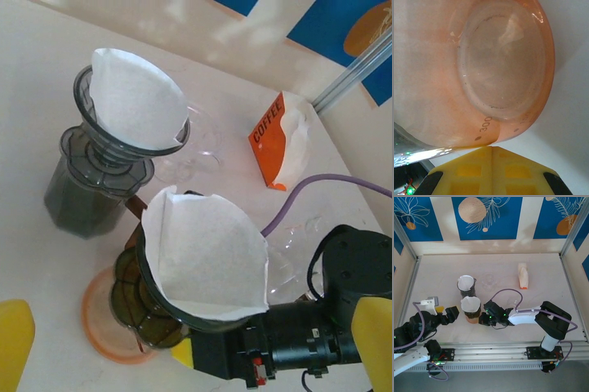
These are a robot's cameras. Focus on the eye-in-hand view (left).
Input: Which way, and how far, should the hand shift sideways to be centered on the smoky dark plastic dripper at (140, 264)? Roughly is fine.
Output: 3 cm left.
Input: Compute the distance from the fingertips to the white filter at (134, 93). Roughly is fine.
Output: Roughly 23 cm.
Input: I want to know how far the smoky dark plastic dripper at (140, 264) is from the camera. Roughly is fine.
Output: Roughly 20 cm.
